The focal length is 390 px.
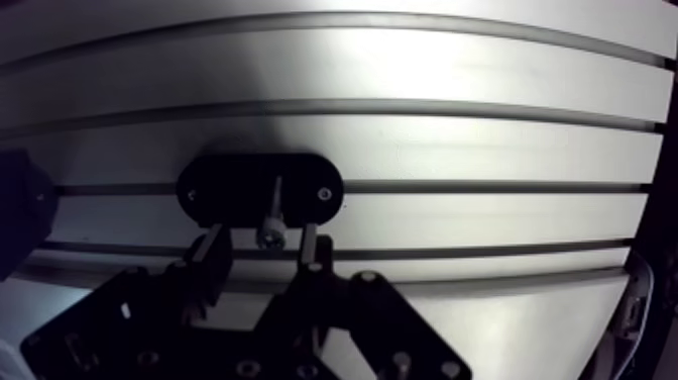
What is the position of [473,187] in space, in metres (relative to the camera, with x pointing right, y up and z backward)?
(0.090, 0.009, -0.240)

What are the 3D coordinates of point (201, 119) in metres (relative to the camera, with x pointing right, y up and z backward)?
(-0.080, 0.048, -0.218)

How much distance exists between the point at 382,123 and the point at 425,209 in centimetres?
6.3

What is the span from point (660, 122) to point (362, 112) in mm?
235

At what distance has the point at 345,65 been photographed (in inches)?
8.05

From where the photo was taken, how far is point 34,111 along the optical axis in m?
0.211

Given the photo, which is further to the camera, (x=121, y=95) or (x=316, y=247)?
(x=121, y=95)

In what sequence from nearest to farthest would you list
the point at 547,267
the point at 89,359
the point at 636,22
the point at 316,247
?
1. the point at 89,359
2. the point at 316,247
3. the point at 636,22
4. the point at 547,267

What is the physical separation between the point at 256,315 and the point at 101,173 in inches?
5.97

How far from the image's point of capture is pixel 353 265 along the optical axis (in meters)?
0.263

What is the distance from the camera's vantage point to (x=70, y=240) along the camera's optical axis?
0.846ft

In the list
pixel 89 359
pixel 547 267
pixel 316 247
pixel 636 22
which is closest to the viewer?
pixel 89 359

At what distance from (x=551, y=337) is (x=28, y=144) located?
45.2 centimetres

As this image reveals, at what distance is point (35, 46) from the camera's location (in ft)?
0.627

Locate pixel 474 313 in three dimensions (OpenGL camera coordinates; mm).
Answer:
(104, -84, -267)

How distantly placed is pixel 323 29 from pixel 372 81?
0.131 feet

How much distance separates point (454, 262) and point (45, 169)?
12.26 inches

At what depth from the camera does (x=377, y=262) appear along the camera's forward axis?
0.262 m

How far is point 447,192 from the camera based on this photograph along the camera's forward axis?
0.240m

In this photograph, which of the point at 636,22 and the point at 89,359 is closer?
the point at 89,359

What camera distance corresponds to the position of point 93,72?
0.202 m

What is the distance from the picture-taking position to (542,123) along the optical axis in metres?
0.217

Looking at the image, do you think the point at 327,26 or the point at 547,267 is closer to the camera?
the point at 327,26
